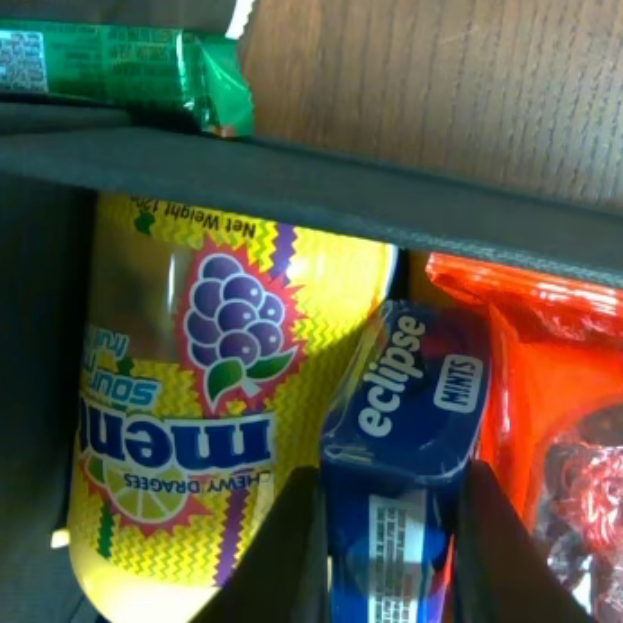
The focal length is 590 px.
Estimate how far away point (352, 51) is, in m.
0.138
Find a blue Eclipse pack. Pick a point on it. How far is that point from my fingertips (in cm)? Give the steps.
Where the fingertips would meet: pixel (378, 510), depth ≈ 9.5 cm
Blue Eclipse pack: pixel (404, 422), depth ≈ 8.5 cm
Ahead = object depth - fingertip depth = 8.5 - 9.5 = -1.0 cm
Right of the fingertips ≈ 0.4 cm
Down from the fingertips ≈ -1.7 cm
Total distance = √(ahead² + right² + down²) = √((-1.0)² + 0.4² + (-1.7)²) = 2.0 cm
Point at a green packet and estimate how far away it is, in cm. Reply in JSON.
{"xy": [146, 67], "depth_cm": 11.9}
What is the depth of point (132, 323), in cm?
9.7
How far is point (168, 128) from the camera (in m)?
0.125
